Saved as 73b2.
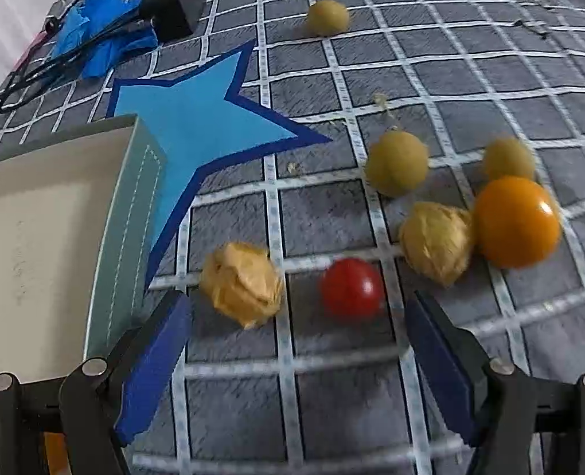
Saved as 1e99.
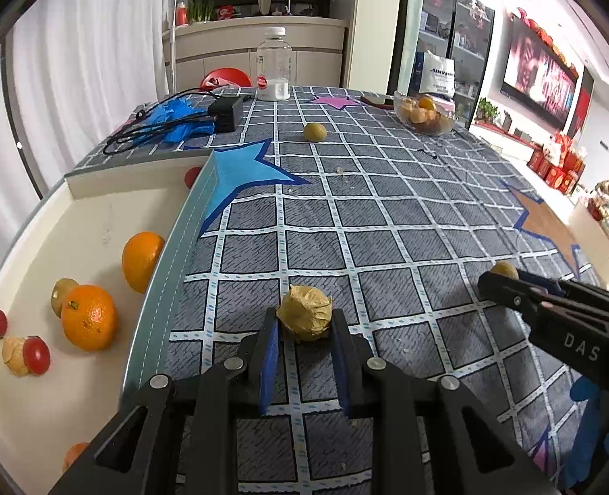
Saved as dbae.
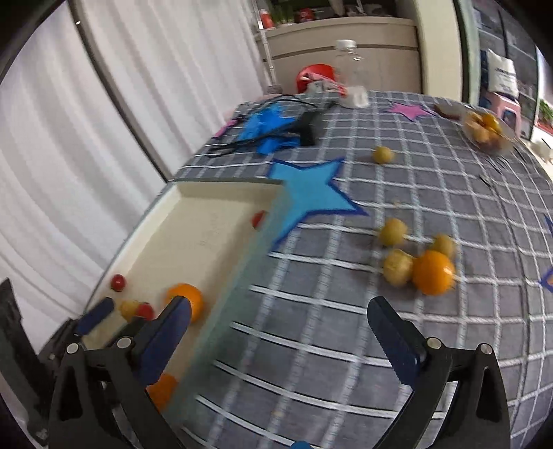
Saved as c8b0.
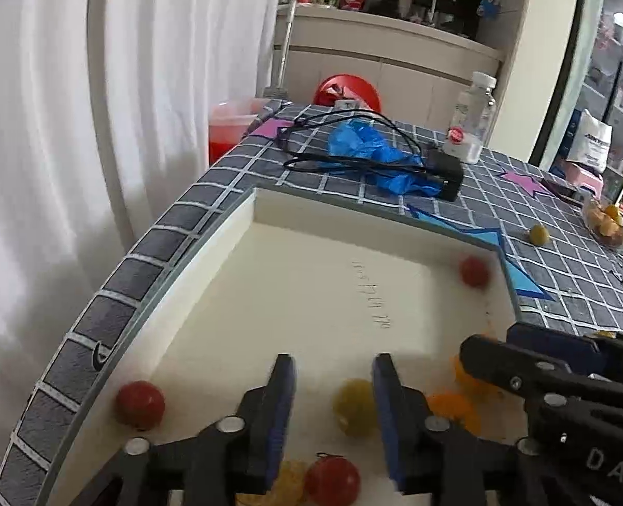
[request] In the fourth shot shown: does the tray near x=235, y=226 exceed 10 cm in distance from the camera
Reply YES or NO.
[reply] YES
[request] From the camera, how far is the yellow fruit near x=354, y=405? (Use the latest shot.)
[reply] 13.2 cm
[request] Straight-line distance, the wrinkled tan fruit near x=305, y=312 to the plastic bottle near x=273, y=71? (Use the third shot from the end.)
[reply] 46.6 cm
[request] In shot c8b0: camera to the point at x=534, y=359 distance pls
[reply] 9.3 cm
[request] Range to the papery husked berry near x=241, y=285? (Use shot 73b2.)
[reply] 11.4 cm
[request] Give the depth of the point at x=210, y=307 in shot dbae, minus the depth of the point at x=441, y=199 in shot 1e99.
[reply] -3.2 cm
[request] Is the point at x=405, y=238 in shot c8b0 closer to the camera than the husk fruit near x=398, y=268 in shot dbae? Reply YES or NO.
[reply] NO
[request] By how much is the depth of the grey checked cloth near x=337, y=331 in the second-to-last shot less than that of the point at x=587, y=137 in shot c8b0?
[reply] 102.2 cm
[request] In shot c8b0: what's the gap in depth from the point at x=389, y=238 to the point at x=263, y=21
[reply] 95.9 cm
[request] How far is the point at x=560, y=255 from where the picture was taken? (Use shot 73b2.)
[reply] 11.8 cm
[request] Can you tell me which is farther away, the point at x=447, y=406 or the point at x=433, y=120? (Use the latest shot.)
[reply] The point at x=433, y=120
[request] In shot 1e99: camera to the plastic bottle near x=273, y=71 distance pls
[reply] 38.6 cm
